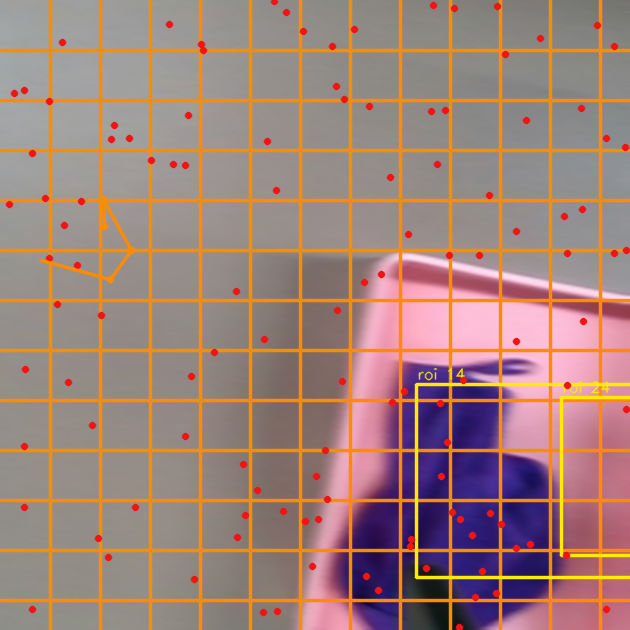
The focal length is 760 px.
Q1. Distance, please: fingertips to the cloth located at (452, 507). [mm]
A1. 450 mm

